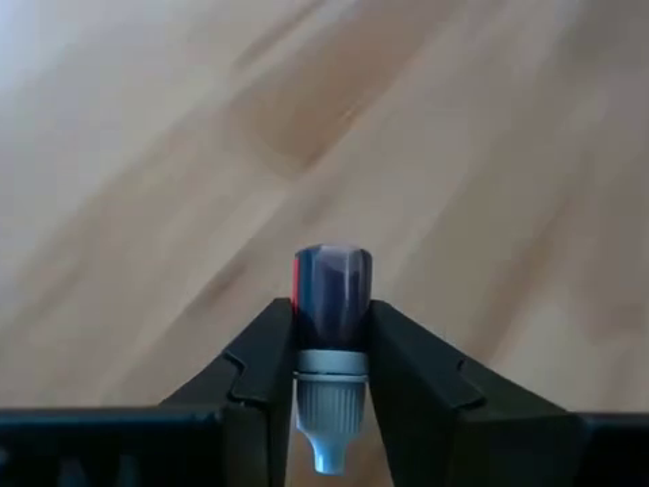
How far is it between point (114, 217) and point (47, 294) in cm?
2.8

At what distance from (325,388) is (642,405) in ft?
0.410

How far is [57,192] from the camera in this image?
12.5 centimetres

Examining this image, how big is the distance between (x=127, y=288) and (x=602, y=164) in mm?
191

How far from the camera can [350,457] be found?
0.121 m

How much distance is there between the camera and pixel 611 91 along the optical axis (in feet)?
0.690

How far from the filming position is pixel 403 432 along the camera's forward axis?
0.267ft

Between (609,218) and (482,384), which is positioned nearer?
(482,384)

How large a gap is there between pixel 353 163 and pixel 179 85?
0.219ft

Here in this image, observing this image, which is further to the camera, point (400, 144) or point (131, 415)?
point (400, 144)

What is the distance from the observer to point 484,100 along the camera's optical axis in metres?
0.186

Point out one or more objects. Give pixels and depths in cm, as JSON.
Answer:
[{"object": "collar", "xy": [333, 364], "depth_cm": 9.2}, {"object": "slim dark dropper bottle", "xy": [333, 292], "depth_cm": 9.5}]

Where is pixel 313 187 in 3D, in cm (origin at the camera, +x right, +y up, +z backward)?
(-0.4, 1.9, -14.9)

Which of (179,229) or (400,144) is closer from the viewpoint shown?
(179,229)

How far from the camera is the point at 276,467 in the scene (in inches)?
2.77

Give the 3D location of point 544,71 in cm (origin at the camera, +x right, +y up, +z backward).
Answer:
(9.9, 7.8, -20.3)

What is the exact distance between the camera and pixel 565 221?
17.3 cm

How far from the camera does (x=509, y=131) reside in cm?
18.3
